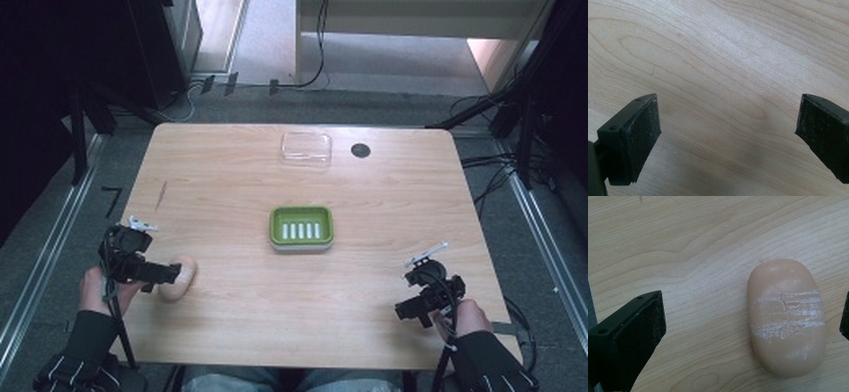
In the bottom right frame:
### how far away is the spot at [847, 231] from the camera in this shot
Roughly 15.3 cm

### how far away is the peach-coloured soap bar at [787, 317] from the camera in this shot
Roughly 12.5 cm

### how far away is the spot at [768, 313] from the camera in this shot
Roughly 12.8 cm

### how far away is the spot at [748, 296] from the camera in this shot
Roughly 14.0 cm

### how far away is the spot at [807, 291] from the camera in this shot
Roughly 12.7 cm

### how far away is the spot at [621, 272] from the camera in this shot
Roughly 18.1 cm

